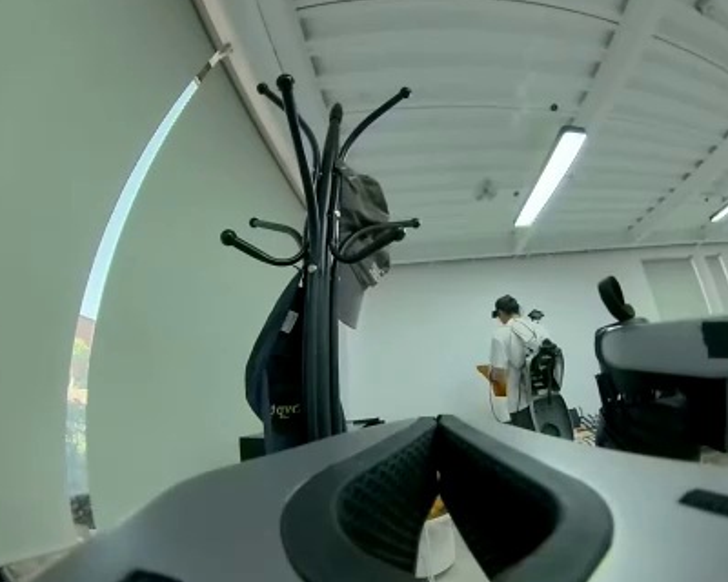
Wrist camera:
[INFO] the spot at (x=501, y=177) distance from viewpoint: 2.14 meters
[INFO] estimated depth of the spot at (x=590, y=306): 2.72 meters
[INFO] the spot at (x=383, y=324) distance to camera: 3.30 meters
